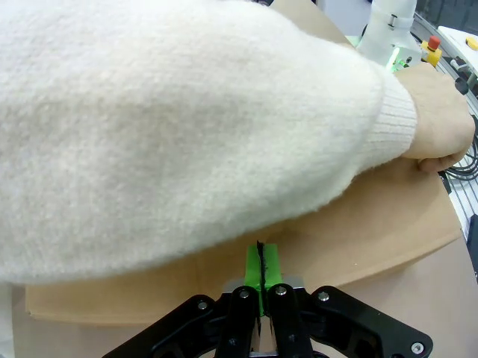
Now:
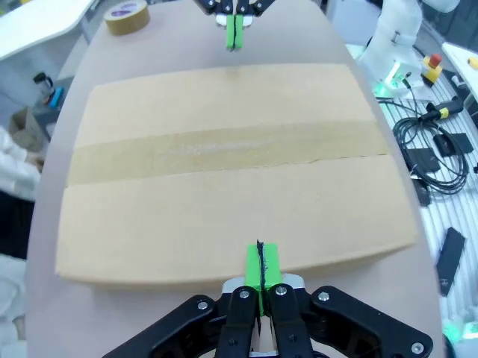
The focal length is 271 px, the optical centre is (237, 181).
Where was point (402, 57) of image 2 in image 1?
[401, 42]
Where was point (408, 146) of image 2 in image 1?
hidden
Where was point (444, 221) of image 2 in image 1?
[465, 210]
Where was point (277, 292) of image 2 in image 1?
on the gripper
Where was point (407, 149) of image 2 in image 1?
hidden
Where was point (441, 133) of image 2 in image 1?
hidden
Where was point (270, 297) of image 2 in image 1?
on the gripper
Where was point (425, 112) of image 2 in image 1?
hidden
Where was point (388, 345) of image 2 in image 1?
on the gripper
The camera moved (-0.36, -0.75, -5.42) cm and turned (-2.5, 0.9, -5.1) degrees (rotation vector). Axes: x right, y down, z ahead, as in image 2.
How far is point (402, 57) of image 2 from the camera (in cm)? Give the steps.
Match in image 1: (401, 42)
Lens distortion: too large to triangulate
Depth by eye ≈ 57.0 cm
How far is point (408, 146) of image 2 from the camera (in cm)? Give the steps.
Match in image 1: hidden, so can't triangulate
Depth by eye ≈ 56.7 cm
